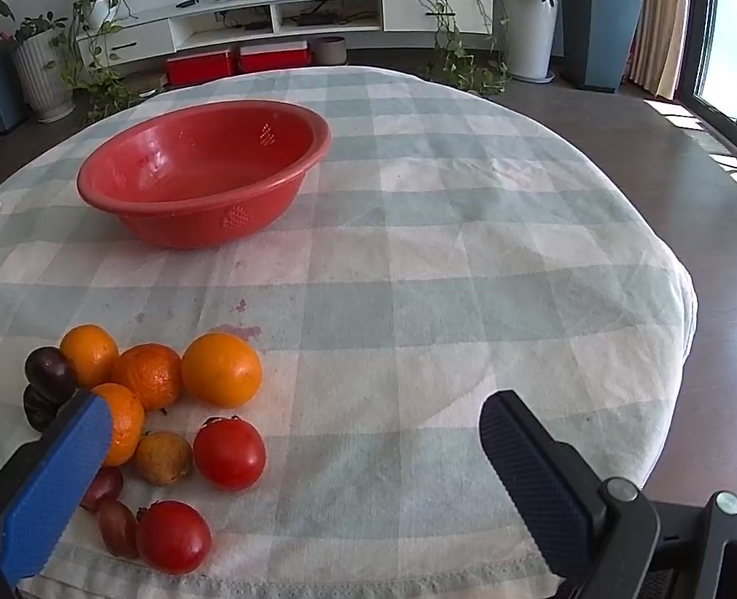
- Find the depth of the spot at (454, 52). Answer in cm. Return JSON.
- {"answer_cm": 178.6}
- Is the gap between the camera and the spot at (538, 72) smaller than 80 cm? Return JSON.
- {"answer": false}
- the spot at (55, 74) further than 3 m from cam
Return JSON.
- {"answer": false}
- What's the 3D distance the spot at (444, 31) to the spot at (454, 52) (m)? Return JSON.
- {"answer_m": 0.108}
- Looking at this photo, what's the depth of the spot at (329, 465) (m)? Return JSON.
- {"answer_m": 0.197}
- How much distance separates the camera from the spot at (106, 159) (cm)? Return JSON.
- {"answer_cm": 30.3}
